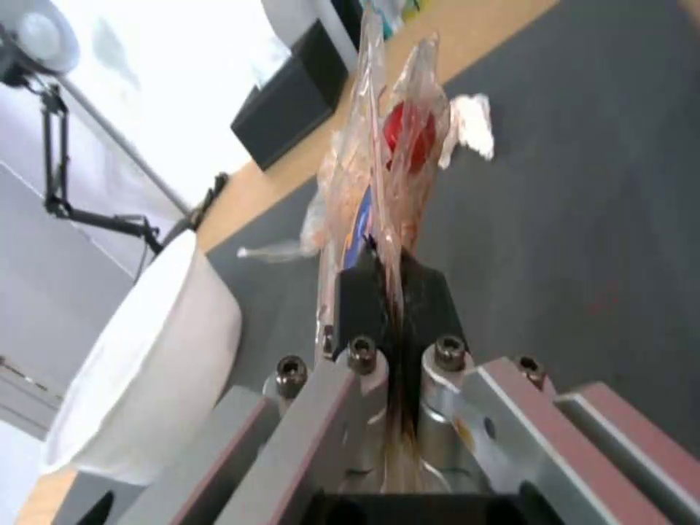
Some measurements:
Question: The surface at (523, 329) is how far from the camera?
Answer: Close to 20.6 cm.

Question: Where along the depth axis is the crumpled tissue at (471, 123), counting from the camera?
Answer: That's 30.7 cm.

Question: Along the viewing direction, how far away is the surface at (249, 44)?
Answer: Somewhere near 69.4 cm.

